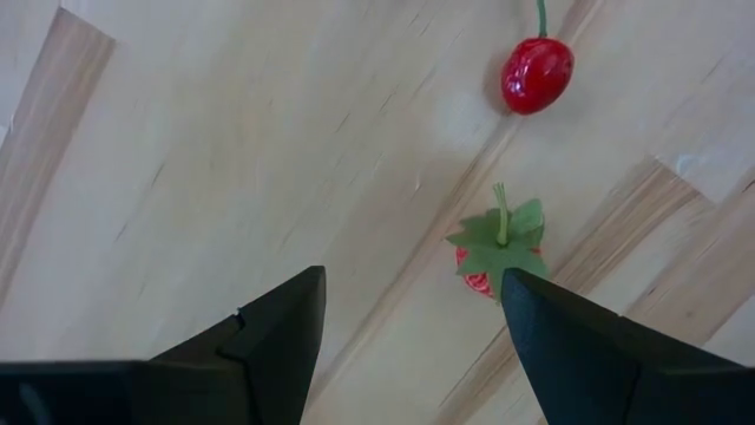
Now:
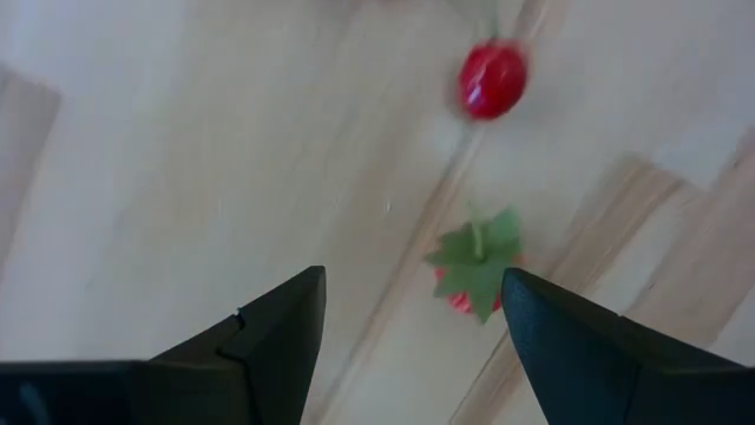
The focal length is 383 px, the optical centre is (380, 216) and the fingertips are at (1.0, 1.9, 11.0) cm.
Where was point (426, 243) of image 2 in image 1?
[446, 229]
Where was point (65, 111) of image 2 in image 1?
[116, 61]
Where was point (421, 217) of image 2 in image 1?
[445, 203]
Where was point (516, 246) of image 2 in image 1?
[538, 234]
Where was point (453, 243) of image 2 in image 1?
[477, 227]
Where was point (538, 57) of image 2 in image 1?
[580, 57]
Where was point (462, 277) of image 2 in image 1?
[483, 259]
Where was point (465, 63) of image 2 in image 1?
[511, 55]
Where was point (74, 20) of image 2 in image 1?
out of view
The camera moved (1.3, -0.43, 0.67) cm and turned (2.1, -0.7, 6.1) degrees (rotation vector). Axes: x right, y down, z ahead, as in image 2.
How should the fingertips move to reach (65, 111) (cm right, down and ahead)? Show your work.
Match in image 1: (116, 61)
Lens distortion: small
Corrected for the turn = (116, 61) rotated by (-2.1, 0.7, -6.1) degrees = (112, 106)
Disparity in x = 112 - 65 = 47 px
Pixels from centre = 112 - 380 = -268 px
Depth = (focal length * move right - pixels from centre * move ahead) / disparity = (383 * 1.3 - (-268) * 0.67) / 47 = (497.9 - (-179.56)) / 47 = 677.46 / 47 = 14.4 cm
Right of the camera: about -12.0 cm
Down from the camera: about -4.0 cm
Offset = (right, down, depth) - fingertips = (-12.0, -4.0, 14.4) - (1.0, 1.9, 11.0) = (-13.0, -5.9, 3.4) cm
Would the fingertips close on that exact spot? no
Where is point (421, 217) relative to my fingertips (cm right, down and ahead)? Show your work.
Match in image 1: (445, 203)
Lens distortion: small
Corrected for the turn = (445, 203) rotated by (-2.1, 0.7, -6.1) degrees = (449, 210)
Disparity in x = 449 - 421 = 28 px
Pixels from centre = 449 - 380 = 69 px
Depth = (focal length * move right - pixels from centre * move ahead) / disparity = (383 * 1.3 - 69 * 0.67) / 28 = (497.9 - 46.23) / 28 = 451.67 / 28 = 16.1 cm
Right of the camera = (x - centre x) * depth / focal length = (421 - 380) * 16.1 / 383 = 1.7 cm
Down from the camera = (y - centre y) * depth / focal length = (217 - 216) * 16.1 / 383 = 0.0 cm
Offset = (right, down, depth) - fingertips = (1.7, 0.0, 16.1) - (1.0, 1.9, 11.0) = (0.7, -1.9, 5.1) cm
Would the fingertips close on that exact spot? no
